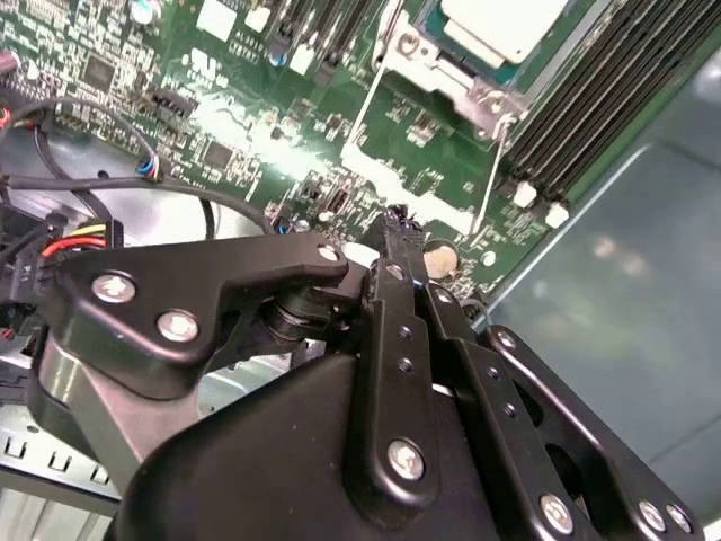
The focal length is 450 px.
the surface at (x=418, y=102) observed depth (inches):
7.8
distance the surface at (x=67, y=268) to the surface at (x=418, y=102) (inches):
6.5
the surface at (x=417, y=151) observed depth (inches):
8.3
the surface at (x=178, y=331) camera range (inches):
2.7
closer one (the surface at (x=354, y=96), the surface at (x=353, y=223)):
surface at (x=354, y=96)
